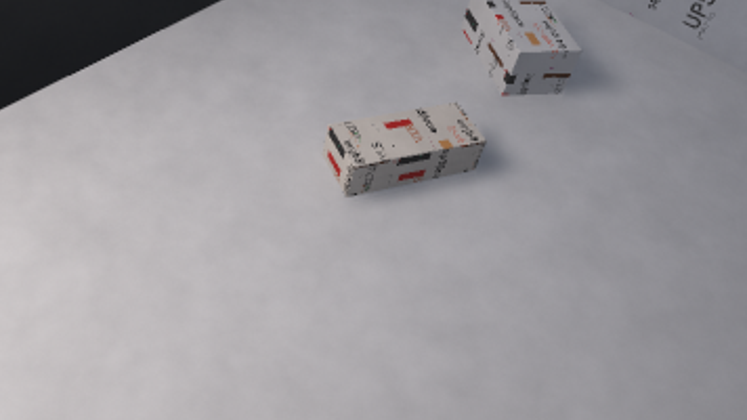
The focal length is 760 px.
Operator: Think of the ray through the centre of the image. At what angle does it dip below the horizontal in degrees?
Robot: 46
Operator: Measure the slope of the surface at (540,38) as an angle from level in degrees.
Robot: 0
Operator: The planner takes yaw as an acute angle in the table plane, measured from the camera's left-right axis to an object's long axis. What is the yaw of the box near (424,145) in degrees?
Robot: 26
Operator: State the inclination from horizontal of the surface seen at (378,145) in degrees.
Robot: 0
